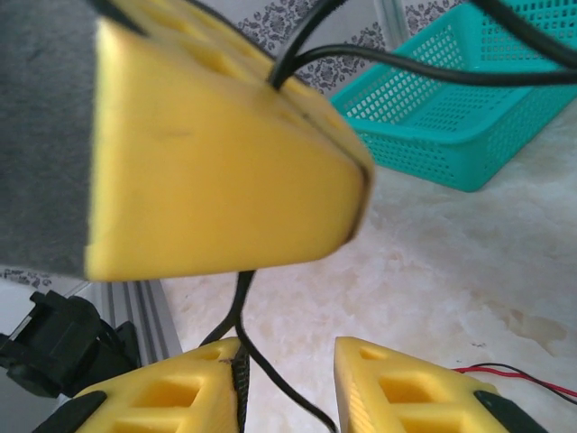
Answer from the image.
**Question:** How far into the scene is point [444, 236], counting from the camera? A rough figure will do. Write numbers in words.
**Answer:** Three hundred eighty-eight millimetres

**Question:** Which is the more distant of point [544, 61] and point [75, 105]?
**Answer:** Point [544, 61]

**Question:** What is the distance between the camera and point [15, 183]? A rough figure will do. Write numbers in words.
**Answer:** Fifty-four millimetres

